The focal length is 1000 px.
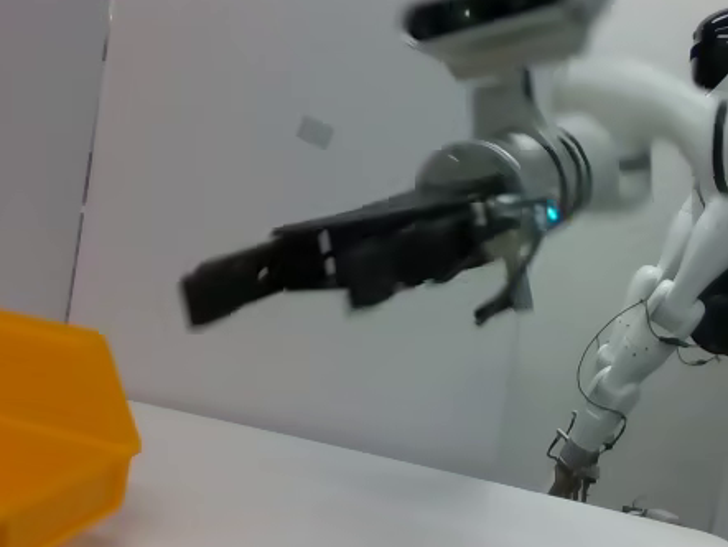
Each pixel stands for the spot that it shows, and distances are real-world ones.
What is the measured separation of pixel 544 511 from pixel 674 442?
76.55 inches

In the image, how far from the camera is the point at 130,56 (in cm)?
89.0

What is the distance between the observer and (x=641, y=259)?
2.55 metres

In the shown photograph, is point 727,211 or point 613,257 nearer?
point 727,211

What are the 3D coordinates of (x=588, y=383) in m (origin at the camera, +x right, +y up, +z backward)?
(0.460, -0.224, -2.041)

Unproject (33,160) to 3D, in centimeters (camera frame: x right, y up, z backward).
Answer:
(-26.5, 9.1, -82.4)

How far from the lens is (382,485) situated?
2.567 feet

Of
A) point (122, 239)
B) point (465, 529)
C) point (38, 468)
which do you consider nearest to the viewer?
point (38, 468)

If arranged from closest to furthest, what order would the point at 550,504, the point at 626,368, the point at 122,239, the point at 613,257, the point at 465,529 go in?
the point at 465,529, the point at 550,504, the point at 122,239, the point at 626,368, the point at 613,257

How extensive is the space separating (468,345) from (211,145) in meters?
0.28

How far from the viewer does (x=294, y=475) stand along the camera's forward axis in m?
0.77

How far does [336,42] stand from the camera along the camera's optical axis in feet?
2.81

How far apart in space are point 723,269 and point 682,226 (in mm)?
194

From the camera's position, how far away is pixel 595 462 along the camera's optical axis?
207.0 centimetres

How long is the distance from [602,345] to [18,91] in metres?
1.52

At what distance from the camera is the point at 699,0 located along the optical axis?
250.8 cm

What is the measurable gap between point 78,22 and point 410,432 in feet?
1.46

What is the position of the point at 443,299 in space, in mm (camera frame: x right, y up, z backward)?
(69, -22, -861)

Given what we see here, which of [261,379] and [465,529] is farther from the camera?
[261,379]

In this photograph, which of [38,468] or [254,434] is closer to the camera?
[38,468]

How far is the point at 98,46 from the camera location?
885 millimetres

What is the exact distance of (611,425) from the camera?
6.571 ft

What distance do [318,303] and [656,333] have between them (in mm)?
1244
